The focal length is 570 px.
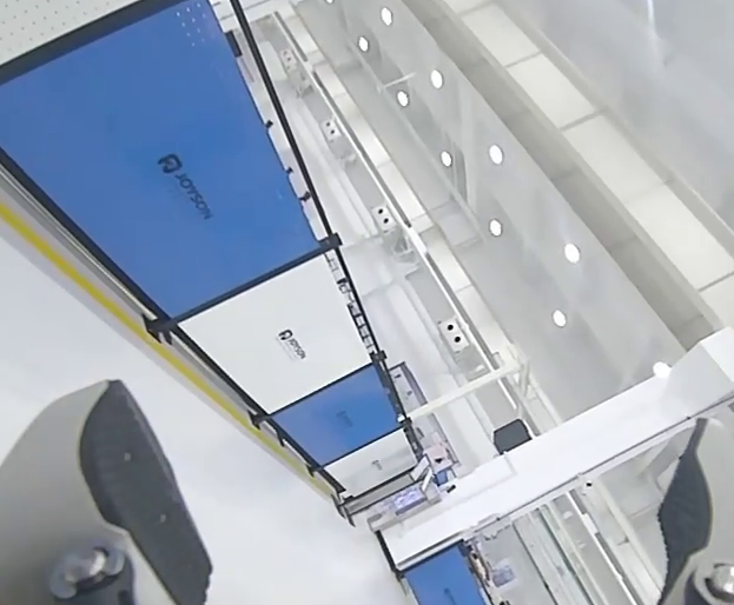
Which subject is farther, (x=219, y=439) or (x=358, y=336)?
(x=358, y=336)

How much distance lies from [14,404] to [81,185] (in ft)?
3.62

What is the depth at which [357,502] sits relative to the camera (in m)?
6.52

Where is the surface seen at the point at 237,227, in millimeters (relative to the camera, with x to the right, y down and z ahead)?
(-642, -367, 2973)

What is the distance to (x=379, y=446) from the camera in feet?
18.97

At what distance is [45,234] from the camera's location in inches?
98.72

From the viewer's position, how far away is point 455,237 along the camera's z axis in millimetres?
9930

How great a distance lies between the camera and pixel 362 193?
31.543ft

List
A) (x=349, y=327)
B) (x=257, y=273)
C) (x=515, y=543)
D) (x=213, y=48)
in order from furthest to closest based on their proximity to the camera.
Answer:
(x=515, y=543) > (x=349, y=327) > (x=257, y=273) > (x=213, y=48)

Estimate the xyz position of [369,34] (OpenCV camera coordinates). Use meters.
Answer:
(0.060, -4.746, 10.857)

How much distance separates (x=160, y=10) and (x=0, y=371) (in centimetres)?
132.9

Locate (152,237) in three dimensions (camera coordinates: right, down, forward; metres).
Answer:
(-1.010, -0.302, 2.824)

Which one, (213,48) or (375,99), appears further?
(375,99)

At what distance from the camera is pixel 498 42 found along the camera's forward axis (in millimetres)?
9155

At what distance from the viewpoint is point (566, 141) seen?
841.8cm

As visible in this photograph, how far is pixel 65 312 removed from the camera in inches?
93.59

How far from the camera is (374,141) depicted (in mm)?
10051

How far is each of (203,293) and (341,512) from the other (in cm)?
385.8

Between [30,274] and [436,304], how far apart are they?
754.7cm

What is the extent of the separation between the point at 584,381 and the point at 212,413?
22.469ft

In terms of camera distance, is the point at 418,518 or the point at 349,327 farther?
the point at 418,518

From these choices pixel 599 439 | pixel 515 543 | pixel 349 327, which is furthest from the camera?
pixel 515 543

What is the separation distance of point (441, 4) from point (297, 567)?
8962mm
